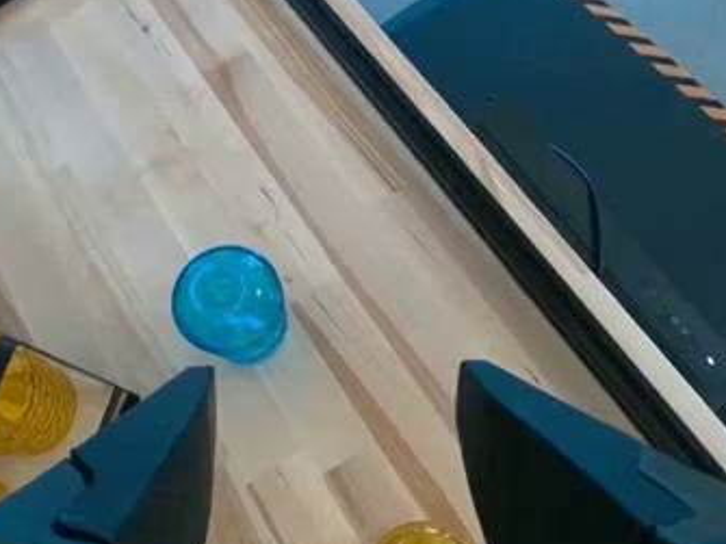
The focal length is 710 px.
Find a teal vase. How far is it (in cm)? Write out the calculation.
Pixel: (228, 302)
Endpoints: (172, 305), (287, 305)
Span in the image = 287 - 172 = 115 px
Actual span ≈ 7.0 cm
Depth = focal length * actual span / span in the image = 710 * 7.0 / 115 = 43.2 cm
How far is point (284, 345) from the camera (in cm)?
50.0
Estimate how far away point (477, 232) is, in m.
0.50
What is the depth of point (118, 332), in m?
0.53
